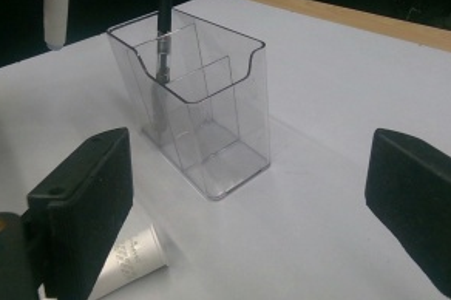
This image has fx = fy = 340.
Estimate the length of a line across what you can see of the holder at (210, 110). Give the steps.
Physical size ≈ 15.4 cm
Opposite edges: (176, 9), (233, 189)
Size in the image = √((233 − 176)² + (189 − 9)²) = 189 px
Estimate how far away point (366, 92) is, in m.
0.33
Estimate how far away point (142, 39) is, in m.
0.29
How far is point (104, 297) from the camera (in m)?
0.20
